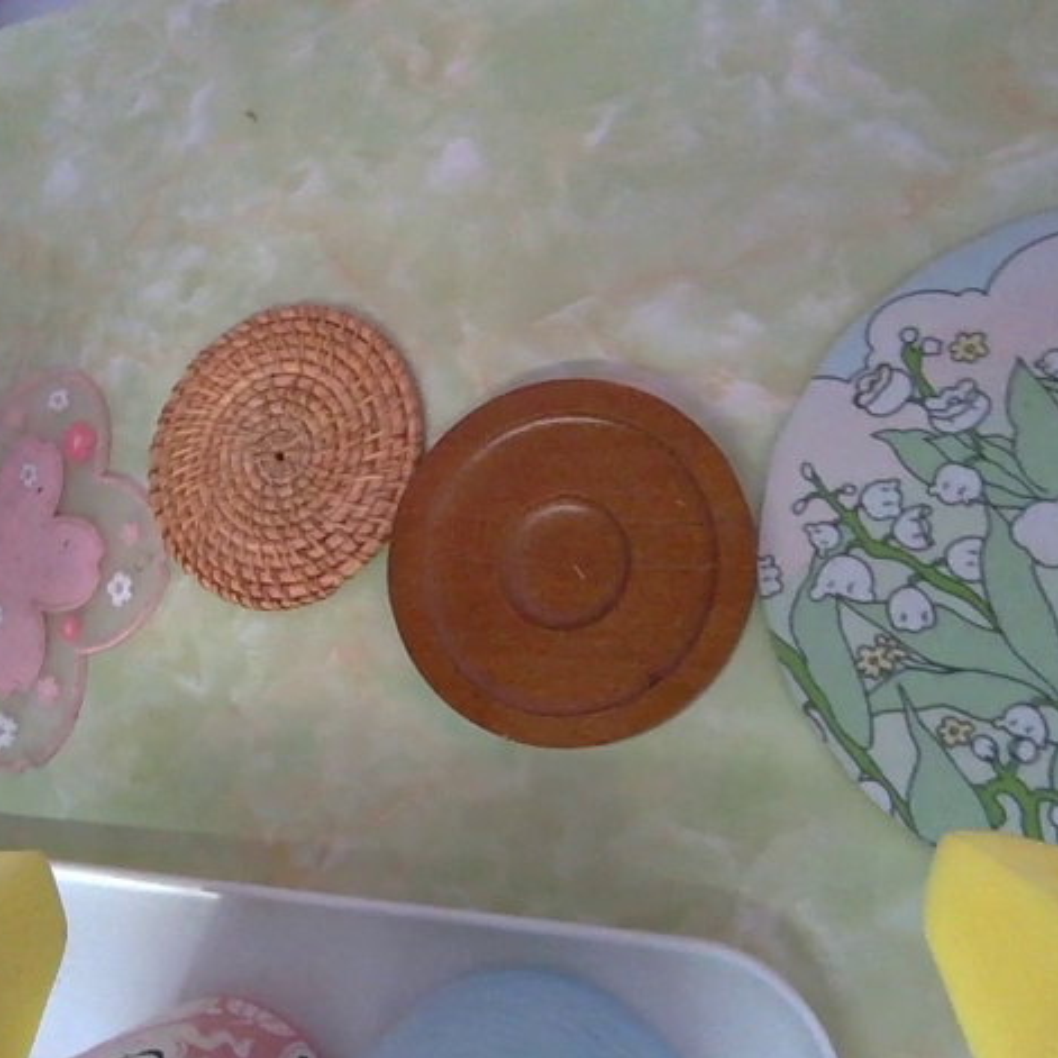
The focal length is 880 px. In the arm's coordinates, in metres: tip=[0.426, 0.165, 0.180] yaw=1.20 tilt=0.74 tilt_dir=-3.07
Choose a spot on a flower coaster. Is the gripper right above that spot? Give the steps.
Flower coaster: pixel (37, 562)
Where the gripper would land: (704, 789)
Offset right in the image ≈ -0.245 m
Offset up in the image ≈ 0.083 m
Image right, in the arm's axes = (cos(yaw), sin(yaw)) = (cos(1.20), sin(1.20)) = (0.362, 0.932)
Image up, in the arm's axes = (-sin(yaw), cos(yaw)) = (-0.932, 0.362)
Move = offset right × image right + offset up × image up = -0.245 × (0.362, 0.932) + 0.083 × (-0.932, 0.362) = (-0.166, -0.198) m
Goal = tip + move = (0.426, 0.165) + (-0.166, -0.198) = (0.260, -0.033) m
Distance to move = √((-0.166)² + (-0.198)²) = 0.258 m
Lined up (within 0.02 m)? 0.258 ≥ 0.02, so no
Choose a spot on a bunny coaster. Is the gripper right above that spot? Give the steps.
Bunny coaster: pixel (976, 526)
Where the gripper would land: (704, 789)
Offset right in the image ≈ 0.074 m
Offset up in the image ≈ 0.065 m
Image right, in the arm's axes = (cos(yaw), sin(yaw)) = (cos(1.20), sin(1.20)) = (0.362, 0.932)
Image up, in the arm's axes = (-sin(yaw), cos(yaw)) = (-0.932, 0.362)
Move = offset right × image right + offset up × image up = 0.074 × (0.362, 0.932) + 0.065 × (-0.932, 0.362) = (-0.034, 0.092) m
Goal = tip + move = (0.426, 0.165) + (-0.034, 0.092) = (0.392, 0.257) m
Distance to move = √((-0.034)² + 0.092²) = 0.098 m
Lined up (within 0.02 m)? 0.098 ≥ 0.02, so no
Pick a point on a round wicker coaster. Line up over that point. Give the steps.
Round wicker coaster: pixel (286, 448)
Where the gripper would land: (704, 789)
Offset right in the image ≈ -0.132 m
Offset up in the image ≈ 0.113 m
Image right, in the arm's axes = (cos(yaw), sin(yaw)) = (cos(1.20), sin(1.20)) = (0.362, 0.932)
Image up, in the arm's axes = (-sin(yaw), cos(yaw)) = (-0.932, 0.362)
Move = offset right × image right + offset up × image up = -0.132 × (0.362, 0.932) + 0.113 × (-0.932, 0.362) = (-0.153, -0.082) m
Goal = tip + move = (0.426, 0.165) + (-0.153, -0.082) = (0.273, 0.083) m
Distance to move = √((-0.153)² + (-0.082)²) = 0.174 m
Already lined up (within 0.02 m)? 0.174 ≥ 0.02, so no
